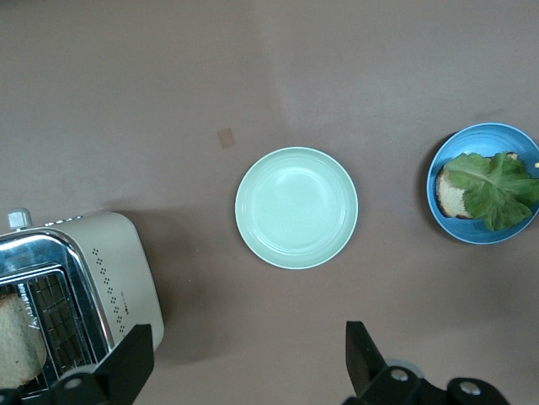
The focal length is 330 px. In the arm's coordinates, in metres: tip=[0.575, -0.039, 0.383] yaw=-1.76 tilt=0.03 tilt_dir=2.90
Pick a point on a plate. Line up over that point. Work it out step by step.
Plate: at (296, 197)
Spot straight below the gripper: (266, 216)
Error right in the picture ≈ 0.050 m
Error up in the picture ≈ 0.030 m
Picture right, in the arm's axes = (cos(yaw), sin(yaw)) = (cos(-1.76), sin(-1.76)) = (-0.188, -0.982)
Picture up, in the arm's axes = (-sin(yaw), cos(yaw)) = (0.982, -0.188)
Move = error right × picture right + error up × picture up = 0.050 × (-0.188, -0.982) + 0.030 × (0.982, -0.188) = (0.020, -0.055) m
Target = tip + move = (0.575, -0.039) + (0.020, -0.055) = (0.595, -0.094) m
Distance to move = √(0.020² + (-0.055)²) = 0.059 m
Lined up before moving (within 0.02 m)? 0.059 ≥ 0.02, so no
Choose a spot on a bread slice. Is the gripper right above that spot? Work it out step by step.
Bread slice: at (23, 352)
Spot straight below the gripper: (266, 216)
Error right in the picture ≈ -0.284 m
Error up in the picture ≈ -0.128 m
Picture right, in the arm's axes = (cos(yaw), sin(yaw)) = (cos(-1.76), sin(-1.76)) = (-0.188, -0.982)
Picture up, in the arm's axes = (-sin(yaw), cos(yaw)) = (0.982, -0.188)
Move = error right × picture right + error up × picture up = -0.284 × (-0.188, -0.982) + (-0.128) × (0.982, -0.188) = (-0.072, 0.303) m
Target = tip + move = (0.575, -0.039) + (-0.072, 0.303) = (0.503, 0.264) m
Distance to move = √((-0.072)² + 0.303²) = 0.311 m
Lined up (within 0.02 m)? 0.311 ≥ 0.02, so no
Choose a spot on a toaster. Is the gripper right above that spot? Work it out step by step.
Toaster: at (77, 270)
Spot straight below the gripper: (266, 216)
Error right in the picture ≈ -0.216 m
Error up in the picture ≈ -0.033 m
Picture right, in the arm's axes = (cos(yaw), sin(yaw)) = (cos(-1.76), sin(-1.76)) = (-0.188, -0.982)
Picture up, in the arm's axes = (-sin(yaw), cos(yaw)) = (0.982, -0.188)
Move = error right × picture right + error up × picture up = -0.216 × (-0.188, -0.982) + (-0.033) × (0.982, -0.188) = (0.008, 0.218) m
Target = tip + move = (0.575, -0.039) + (0.008, 0.218) = (0.583, 0.179) m
Distance to move = √(0.008² + 0.218²) = 0.218 m
Lined up (within 0.02 m)? 0.218 ≥ 0.02, so no
